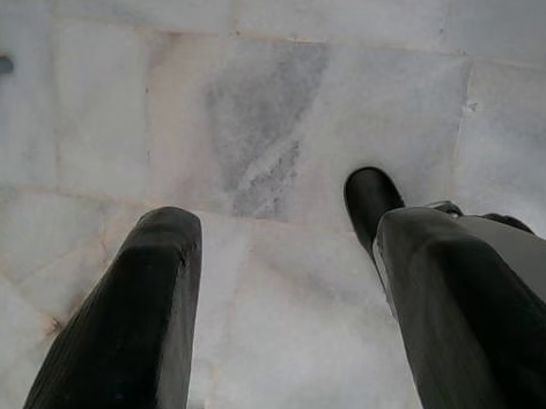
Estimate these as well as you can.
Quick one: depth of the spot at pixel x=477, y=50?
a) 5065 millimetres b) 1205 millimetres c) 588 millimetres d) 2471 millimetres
c
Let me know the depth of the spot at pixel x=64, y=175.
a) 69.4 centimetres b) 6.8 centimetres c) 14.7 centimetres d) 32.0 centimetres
a
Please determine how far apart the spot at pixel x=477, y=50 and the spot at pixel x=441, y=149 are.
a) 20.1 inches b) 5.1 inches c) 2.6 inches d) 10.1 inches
b
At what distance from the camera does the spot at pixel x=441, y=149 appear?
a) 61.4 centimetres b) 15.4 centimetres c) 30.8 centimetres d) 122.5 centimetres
a
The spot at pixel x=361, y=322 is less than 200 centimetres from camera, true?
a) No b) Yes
b
